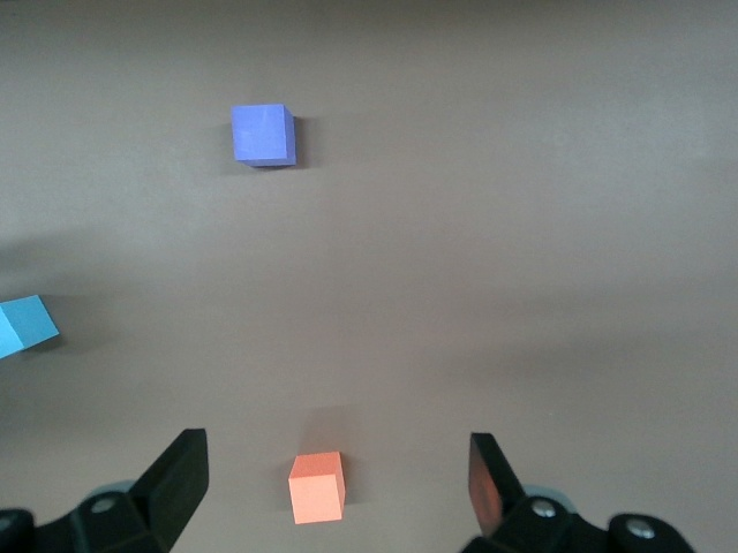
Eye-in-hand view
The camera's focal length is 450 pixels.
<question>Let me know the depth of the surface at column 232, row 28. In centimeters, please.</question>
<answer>Roughly 54.2 centimeters from the viewpoint.</answer>
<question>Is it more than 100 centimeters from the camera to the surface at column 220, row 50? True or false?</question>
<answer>False.</answer>
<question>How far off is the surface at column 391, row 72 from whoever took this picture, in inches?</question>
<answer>Maybe 21.6 inches.</answer>
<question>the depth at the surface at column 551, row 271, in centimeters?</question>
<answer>Its depth is about 58.1 centimeters.</answer>
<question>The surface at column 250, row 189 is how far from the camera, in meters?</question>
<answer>Its depth is about 0.568 meters.</answer>
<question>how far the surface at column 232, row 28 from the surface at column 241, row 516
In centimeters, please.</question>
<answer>Roughly 65.3 centimeters in a straight line.</answer>
